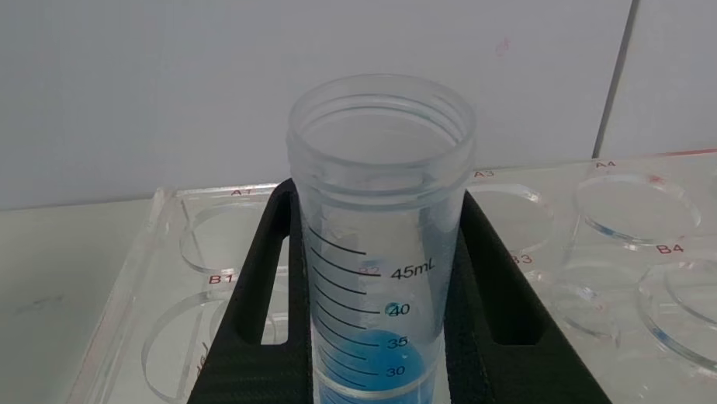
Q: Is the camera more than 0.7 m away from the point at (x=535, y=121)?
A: No
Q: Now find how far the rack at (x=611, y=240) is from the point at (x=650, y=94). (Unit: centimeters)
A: Estimated: 8.9 cm.
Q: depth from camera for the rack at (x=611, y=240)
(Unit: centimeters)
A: Somewhere near 26.0 cm.
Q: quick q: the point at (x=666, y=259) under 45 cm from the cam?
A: Yes
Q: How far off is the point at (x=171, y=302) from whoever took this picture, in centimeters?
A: Looks like 24.6 cm.
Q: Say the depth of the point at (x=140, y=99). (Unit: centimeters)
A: About 26.8 cm from the camera.
